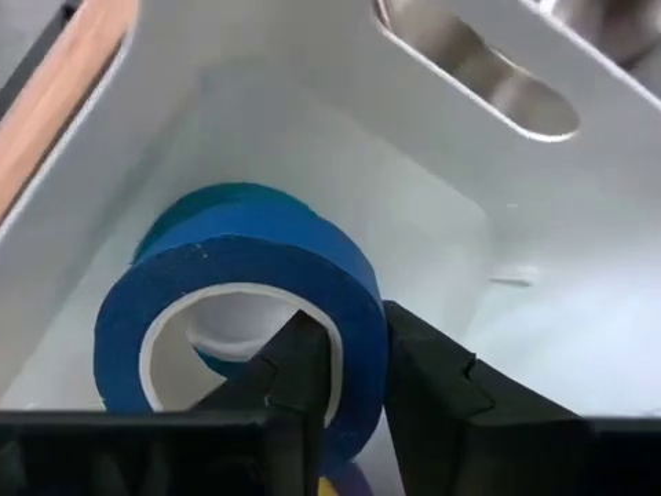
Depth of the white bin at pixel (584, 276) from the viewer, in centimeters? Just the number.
13.1

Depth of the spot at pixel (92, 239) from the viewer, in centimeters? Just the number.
13.3

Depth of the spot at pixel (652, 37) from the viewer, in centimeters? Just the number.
13.5

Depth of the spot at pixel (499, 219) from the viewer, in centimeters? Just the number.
16.5

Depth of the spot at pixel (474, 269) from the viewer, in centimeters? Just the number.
16.8

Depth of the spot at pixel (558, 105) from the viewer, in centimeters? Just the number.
13.7

